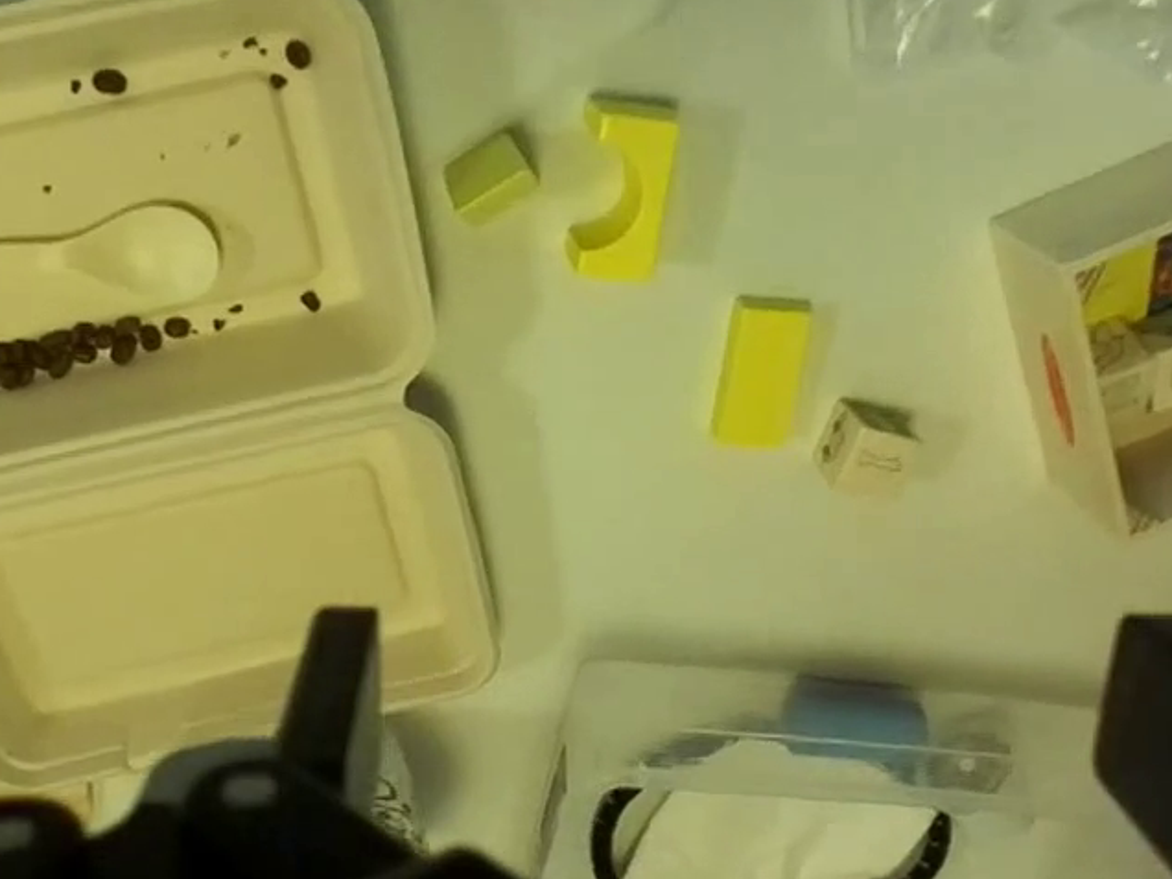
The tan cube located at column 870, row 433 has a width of 0.04 m.
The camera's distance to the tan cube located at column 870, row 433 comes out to 0.55 m.
